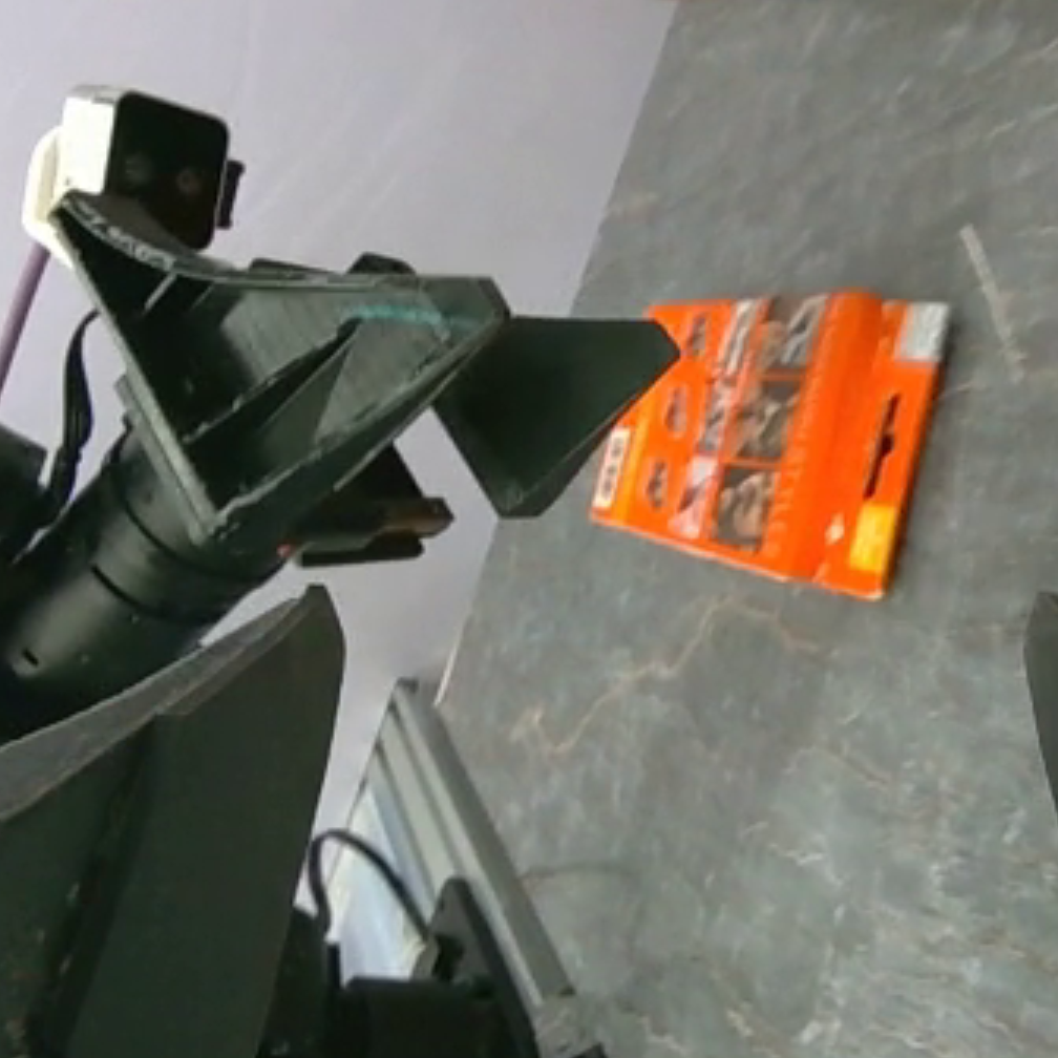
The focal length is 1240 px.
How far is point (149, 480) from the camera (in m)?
0.34
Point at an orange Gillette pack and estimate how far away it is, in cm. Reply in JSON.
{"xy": [773, 451], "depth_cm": 42.7}
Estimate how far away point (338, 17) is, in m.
0.70
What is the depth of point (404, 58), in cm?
71.6
